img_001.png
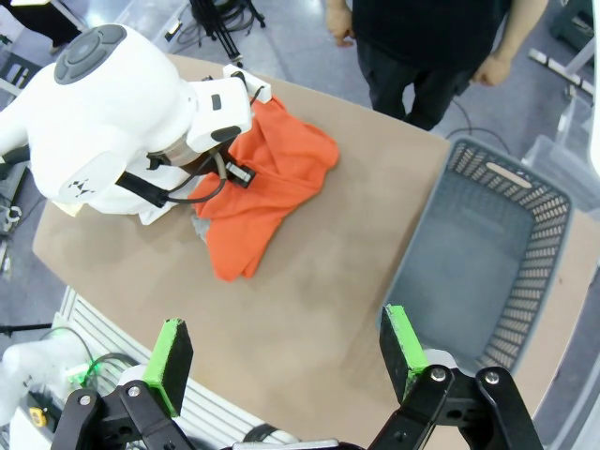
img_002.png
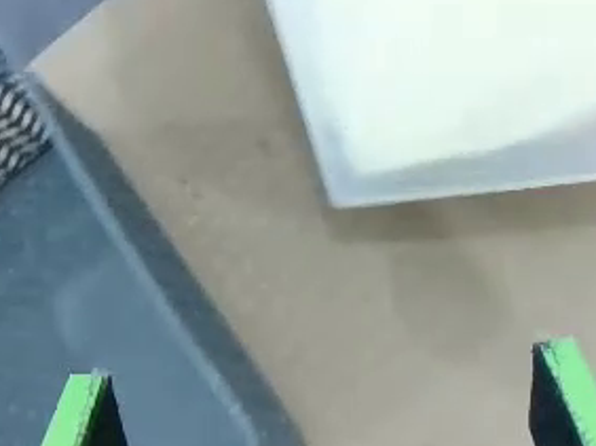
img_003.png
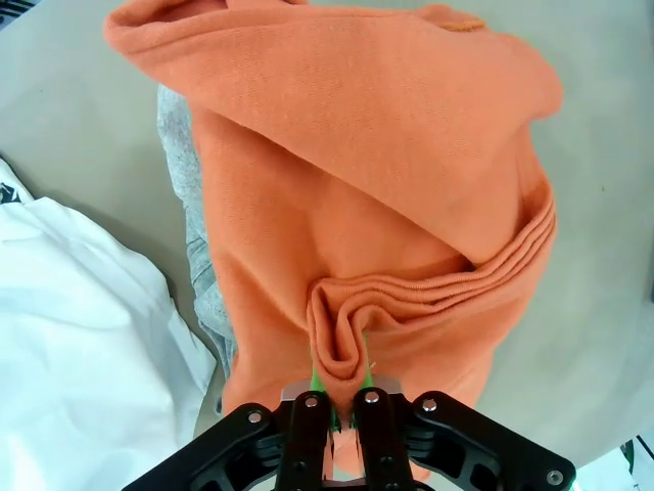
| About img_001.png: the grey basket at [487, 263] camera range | 0.52 m |
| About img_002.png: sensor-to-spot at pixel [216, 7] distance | 0.53 m |
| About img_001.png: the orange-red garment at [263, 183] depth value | 0.53 m |
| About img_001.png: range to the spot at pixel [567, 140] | 1.29 m |
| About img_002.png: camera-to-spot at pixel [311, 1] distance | 0.34 m |
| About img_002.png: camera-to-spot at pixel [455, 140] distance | 0.37 m |
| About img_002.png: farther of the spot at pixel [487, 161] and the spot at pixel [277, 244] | the spot at pixel [277, 244] |
